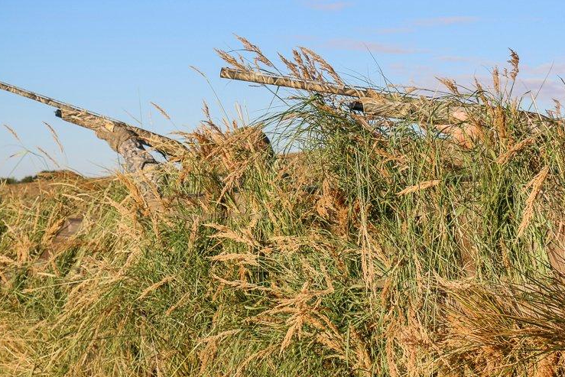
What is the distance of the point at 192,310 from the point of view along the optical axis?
177 inches

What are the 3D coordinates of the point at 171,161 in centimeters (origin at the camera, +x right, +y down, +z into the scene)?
(-72, -18, 497)

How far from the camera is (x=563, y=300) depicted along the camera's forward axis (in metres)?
2.89

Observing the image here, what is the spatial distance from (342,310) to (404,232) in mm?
516

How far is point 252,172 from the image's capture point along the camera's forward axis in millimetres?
4484

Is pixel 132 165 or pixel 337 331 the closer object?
pixel 337 331

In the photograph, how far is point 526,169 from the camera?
3520 millimetres

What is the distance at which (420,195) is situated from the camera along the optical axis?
3766 millimetres

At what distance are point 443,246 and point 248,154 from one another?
1450 mm

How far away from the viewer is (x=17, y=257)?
617cm

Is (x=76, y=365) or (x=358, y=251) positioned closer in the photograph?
(x=358, y=251)

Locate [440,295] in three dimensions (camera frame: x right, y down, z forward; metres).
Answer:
(0.76, 0.51, 3.58)

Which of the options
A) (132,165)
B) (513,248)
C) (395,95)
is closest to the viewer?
(513,248)

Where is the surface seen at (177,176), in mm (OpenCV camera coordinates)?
(-667, -80, 4844)

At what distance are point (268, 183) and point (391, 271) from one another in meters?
1.04

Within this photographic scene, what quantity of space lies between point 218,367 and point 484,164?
190 centimetres

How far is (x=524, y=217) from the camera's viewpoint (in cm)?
305

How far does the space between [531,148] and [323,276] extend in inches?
48.8

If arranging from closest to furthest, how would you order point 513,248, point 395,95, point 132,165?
point 513,248
point 395,95
point 132,165

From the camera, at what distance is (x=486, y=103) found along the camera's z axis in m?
3.86

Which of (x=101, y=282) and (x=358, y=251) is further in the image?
(x=101, y=282)

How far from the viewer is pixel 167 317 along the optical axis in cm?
457

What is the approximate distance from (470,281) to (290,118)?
5.26 ft
